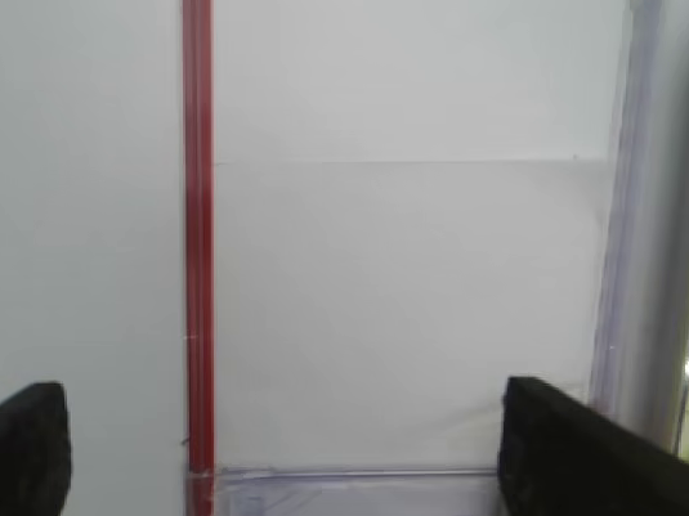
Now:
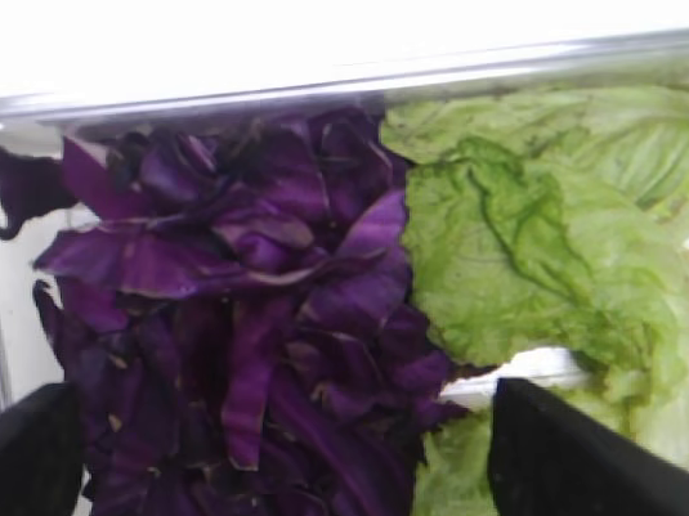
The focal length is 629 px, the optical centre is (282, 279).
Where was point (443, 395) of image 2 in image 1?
out of view
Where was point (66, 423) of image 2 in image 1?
on the gripper
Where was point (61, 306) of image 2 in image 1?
out of view
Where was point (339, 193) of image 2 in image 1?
out of view
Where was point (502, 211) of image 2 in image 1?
out of view
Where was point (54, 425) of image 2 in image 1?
on the gripper
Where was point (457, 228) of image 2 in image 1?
out of view
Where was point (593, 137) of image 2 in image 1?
out of view
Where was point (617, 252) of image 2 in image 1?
out of view
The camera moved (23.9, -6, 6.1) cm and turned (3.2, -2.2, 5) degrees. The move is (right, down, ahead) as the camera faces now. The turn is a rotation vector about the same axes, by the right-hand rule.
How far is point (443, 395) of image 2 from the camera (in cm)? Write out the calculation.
Same point in image 1: out of view, so can't triangulate
Depth by eye ≈ 17.5 cm
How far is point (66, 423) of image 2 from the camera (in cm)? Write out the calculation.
Same point in image 1: it moves with the camera, so can't triangulate
Depth by eye ≈ 11.2 cm
